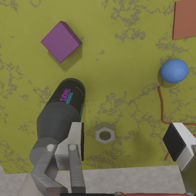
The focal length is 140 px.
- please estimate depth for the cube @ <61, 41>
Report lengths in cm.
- 19.8 centimetres
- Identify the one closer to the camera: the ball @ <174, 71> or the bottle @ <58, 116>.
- the bottle
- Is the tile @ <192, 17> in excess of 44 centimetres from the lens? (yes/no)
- no
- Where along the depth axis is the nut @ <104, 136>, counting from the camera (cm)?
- 31.3 centimetres
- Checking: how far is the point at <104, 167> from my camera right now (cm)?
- 36.7 centimetres
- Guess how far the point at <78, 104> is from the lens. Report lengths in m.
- 0.197 metres
